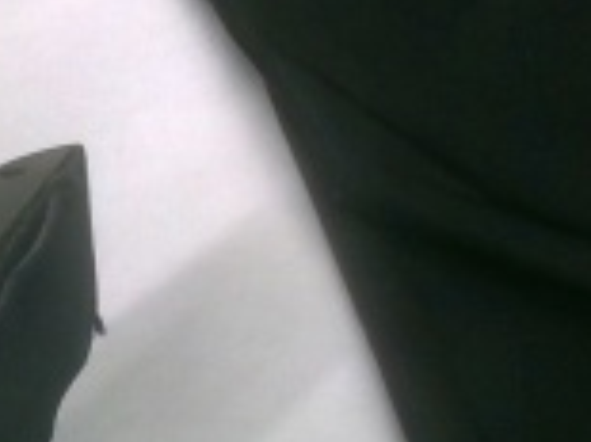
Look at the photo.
**Question:** distance from camera to the point at (203, 97)?
Options: 31.8 cm | 15.2 cm
**Answer:** 15.2 cm

**Question:** what depth is the point at (215, 146) at
Options: 14.9 cm | 26.4 cm
**Answer:** 14.9 cm

**Question:** Next, the distance between the point at (215, 146) and the point at (13, 299).
Options: 15.8 cm | 30.8 cm | 8.1 cm
**Answer:** 8.1 cm

**Question:** Can you tell me which is farther away, the point at (573, 93) or the point at (13, 299)?
Options: the point at (573, 93) | the point at (13, 299)
**Answer:** the point at (573, 93)

**Question:** Find the distance between the point at (268, 13) and the camera.
Options: 16.2 cm | 58.0 cm | 30.7 cm
**Answer:** 16.2 cm

**Question:** Calculate the distance from the point at (268, 13) to the point at (573, 93).
Options: 13.4 cm | 6.5 cm | 3.2 cm | 1.6 cm
**Answer:** 6.5 cm

**Question:** Where along the depth axis is the point at (276, 104), counting from the camera?
Options: 33.3 cm | 15.4 cm
**Answer:** 15.4 cm

